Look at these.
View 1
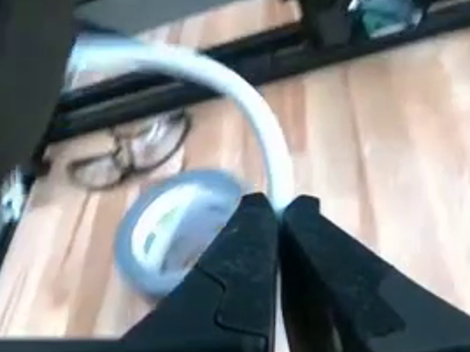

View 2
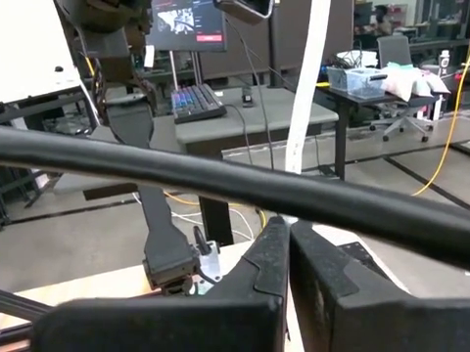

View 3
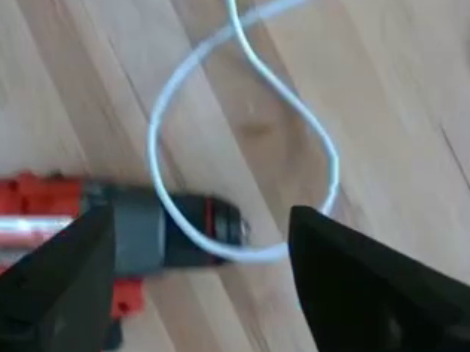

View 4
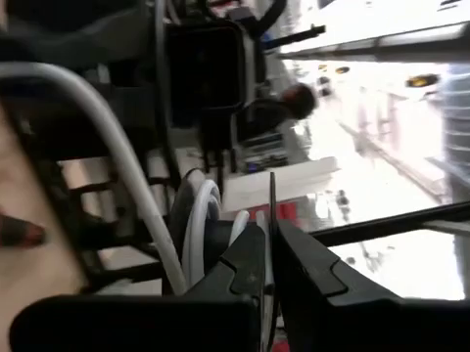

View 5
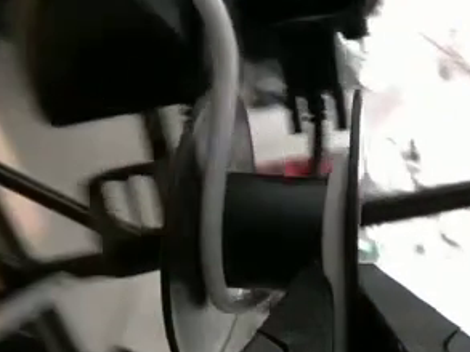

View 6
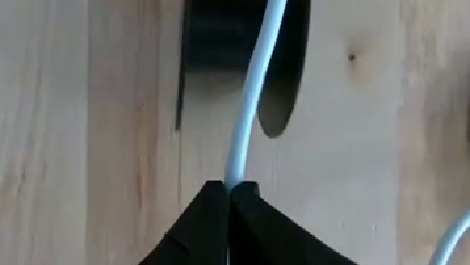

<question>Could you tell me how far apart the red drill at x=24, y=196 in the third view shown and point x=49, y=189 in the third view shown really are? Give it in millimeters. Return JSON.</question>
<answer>{"answer_mm": 13}</answer>
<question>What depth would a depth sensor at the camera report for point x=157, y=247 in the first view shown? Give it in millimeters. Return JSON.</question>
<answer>{"answer_mm": 408}</answer>
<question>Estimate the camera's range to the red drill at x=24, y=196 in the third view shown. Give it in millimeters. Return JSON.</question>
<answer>{"answer_mm": 234}</answer>
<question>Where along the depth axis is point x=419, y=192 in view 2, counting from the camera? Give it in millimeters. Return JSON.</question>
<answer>{"answer_mm": 2283}</answer>
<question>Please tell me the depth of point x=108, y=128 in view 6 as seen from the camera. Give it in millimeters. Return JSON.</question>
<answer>{"answer_mm": 168}</answer>
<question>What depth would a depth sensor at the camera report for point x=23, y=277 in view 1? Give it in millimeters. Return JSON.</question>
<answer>{"answer_mm": 540}</answer>
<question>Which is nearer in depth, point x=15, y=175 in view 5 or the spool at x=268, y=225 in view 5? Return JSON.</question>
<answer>{"answer": "spool at x=268, y=225 in view 5"}</answer>
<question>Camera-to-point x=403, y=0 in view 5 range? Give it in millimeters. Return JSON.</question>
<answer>{"answer_mm": 5045}</answer>
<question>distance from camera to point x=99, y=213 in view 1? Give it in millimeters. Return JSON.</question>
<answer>{"answer_mm": 563}</answer>
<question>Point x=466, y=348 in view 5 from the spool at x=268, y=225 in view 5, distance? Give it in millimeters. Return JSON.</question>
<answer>{"answer_mm": 64}</answer>
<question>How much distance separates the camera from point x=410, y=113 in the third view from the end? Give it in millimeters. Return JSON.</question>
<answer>{"answer_mm": 3666}</answer>
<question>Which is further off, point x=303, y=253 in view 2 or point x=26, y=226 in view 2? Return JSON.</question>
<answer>{"answer": "point x=26, y=226 in view 2"}</answer>
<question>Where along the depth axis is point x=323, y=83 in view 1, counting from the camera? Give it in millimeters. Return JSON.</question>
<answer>{"answer_mm": 568}</answer>
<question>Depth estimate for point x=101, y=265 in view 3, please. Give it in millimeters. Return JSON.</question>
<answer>{"answer_mm": 88}</answer>
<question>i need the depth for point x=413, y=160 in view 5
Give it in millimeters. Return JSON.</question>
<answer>{"answer_mm": 5089}</answer>
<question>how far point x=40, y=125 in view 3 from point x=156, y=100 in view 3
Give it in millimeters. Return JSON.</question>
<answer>{"answer_mm": 75}</answer>
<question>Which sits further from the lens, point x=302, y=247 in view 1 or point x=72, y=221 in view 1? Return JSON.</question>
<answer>{"answer": "point x=72, y=221 in view 1"}</answer>
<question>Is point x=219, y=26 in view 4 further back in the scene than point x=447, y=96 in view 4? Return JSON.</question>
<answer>{"answer": false}</answer>
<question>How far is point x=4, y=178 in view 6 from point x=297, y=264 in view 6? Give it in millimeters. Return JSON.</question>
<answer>{"answer_mm": 140}</answer>
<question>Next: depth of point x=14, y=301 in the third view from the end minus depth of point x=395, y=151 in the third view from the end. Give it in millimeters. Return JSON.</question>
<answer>{"answer_mm": -3535}</answer>
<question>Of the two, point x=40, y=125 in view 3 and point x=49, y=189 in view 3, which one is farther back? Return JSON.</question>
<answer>{"answer": "point x=40, y=125 in view 3"}</answer>
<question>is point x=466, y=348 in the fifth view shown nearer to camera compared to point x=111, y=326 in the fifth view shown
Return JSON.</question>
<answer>{"answer": true}</answer>
